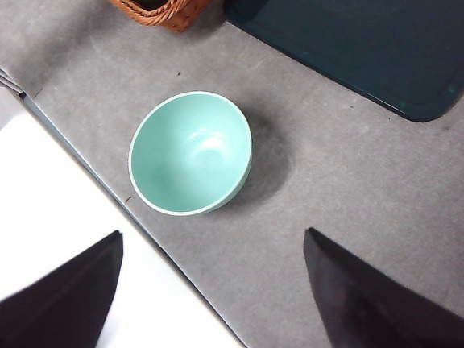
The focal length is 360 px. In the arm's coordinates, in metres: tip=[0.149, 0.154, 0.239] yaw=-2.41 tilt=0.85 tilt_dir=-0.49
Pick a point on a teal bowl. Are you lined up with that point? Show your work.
Teal bowl: at (191, 153)
Going straight down, the gripper lands at: (304, 286)
Offset right in the image ≈ -0.104 m
Offset up in the image ≈ 0.135 m
Image right, in the arm's axes = (cos(yaw), sin(yaw)) = (cos(-2.41), sin(-2.41)) = (-0.744, -0.668)
Image up, in the arm's axes = (-sin(yaw), cos(yaw)) = (0.668, -0.744)
Move = offset right * image right + offset up * image up = -0.104 * (-0.744, -0.668) + 0.135 * (0.668, -0.744) = (0.168, -0.031) m
Target = tip + move = (0.149, 0.154) + (0.168, -0.031) = (0.317, 0.123) m
Length of the move = sqrt(0.168^2 + (-0.031)^2) = 0.171 m
Lined up (within 0.02 m)? 0.171 >= 0.02, so no
